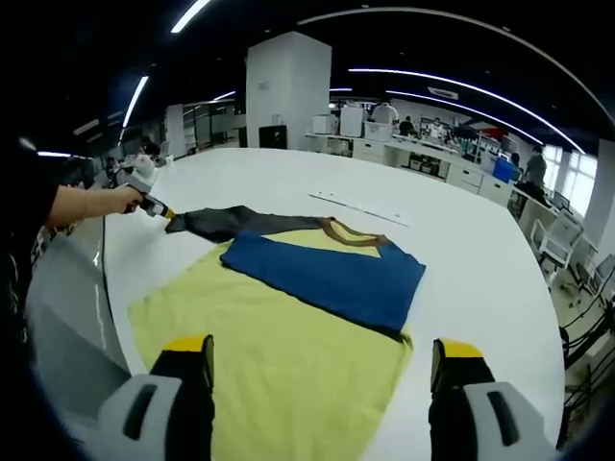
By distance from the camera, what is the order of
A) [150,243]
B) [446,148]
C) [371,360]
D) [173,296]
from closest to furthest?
[371,360] → [173,296] → [150,243] → [446,148]

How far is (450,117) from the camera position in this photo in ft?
13.68

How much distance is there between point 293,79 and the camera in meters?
2.15

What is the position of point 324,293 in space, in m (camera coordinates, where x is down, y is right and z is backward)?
(0.065, 0.008, -0.273)

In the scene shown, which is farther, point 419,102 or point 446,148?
point 419,102

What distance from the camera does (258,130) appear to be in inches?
98.28

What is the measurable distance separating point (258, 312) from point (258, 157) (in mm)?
1063

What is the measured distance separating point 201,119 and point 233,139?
4.598 feet

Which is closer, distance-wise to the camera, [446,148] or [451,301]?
[451,301]

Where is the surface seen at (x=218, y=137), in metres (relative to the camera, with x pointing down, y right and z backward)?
(-3.321, -3.058, -5.020)

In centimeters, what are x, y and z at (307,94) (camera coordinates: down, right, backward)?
(-231.9, -17.4, -246.4)

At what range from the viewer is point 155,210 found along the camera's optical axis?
35.8 centimetres

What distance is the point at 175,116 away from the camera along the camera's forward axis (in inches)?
156.34

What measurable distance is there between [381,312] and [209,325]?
225mm

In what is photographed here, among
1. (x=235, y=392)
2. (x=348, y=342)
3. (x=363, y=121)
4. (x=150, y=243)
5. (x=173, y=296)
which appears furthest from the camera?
(x=363, y=121)

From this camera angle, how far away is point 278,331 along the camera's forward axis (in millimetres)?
226

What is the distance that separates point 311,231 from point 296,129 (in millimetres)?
2774

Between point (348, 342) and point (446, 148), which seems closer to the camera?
point (348, 342)

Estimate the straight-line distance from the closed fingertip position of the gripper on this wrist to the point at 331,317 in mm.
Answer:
124

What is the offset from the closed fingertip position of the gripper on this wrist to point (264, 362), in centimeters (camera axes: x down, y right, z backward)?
(7.3, -7.0, -6.3)

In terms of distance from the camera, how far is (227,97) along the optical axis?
4624 millimetres

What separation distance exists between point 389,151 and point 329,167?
1.78 meters

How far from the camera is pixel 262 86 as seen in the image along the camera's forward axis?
229.5 centimetres

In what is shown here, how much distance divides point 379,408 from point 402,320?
117 mm

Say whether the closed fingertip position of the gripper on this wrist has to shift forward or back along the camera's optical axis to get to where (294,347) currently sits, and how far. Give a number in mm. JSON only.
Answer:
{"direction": "forward", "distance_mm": 82}

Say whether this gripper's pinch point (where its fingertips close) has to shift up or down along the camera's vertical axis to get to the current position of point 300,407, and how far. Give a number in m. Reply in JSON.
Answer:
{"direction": "down", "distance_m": 0.102}

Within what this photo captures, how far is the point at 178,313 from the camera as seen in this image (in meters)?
0.23
